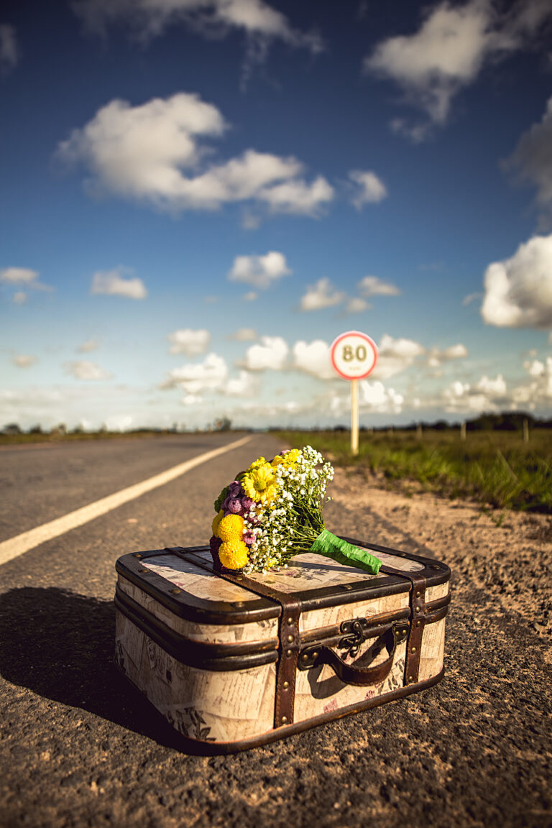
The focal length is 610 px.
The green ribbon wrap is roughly 3.0 cm across.
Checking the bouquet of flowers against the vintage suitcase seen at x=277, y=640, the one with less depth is the vintage suitcase.
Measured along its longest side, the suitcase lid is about 42.1 cm.
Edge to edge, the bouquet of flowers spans 15.4 cm.
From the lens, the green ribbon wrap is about 83.6 cm away.
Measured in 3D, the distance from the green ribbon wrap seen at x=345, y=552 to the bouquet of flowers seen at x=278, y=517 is 10.4 cm.
